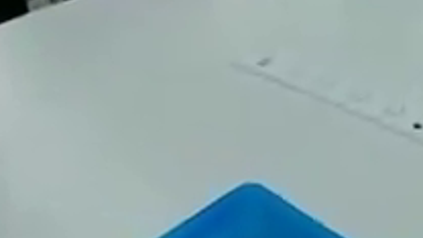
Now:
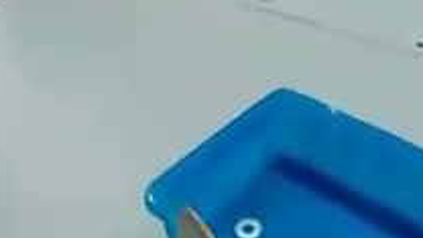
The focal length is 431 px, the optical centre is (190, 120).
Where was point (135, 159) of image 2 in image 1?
[101, 231]
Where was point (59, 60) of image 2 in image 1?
[46, 108]
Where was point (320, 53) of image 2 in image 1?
[310, 130]
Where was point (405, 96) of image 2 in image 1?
[393, 186]
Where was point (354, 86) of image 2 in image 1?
[340, 171]
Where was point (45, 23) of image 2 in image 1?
[39, 64]
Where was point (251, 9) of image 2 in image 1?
[246, 71]
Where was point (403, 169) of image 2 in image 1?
out of view
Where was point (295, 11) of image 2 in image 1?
[292, 77]
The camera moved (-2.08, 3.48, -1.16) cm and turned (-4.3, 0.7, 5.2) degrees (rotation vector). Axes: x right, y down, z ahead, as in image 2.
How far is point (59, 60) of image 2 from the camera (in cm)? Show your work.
Same point in image 1: (46, 108)
Lens distortion: too large to triangulate
Depth ≈ 46.1 cm
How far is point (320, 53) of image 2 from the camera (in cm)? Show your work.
Same point in image 1: (310, 130)
Lens distortion: too large to triangulate
Depth ≈ 40.5 cm
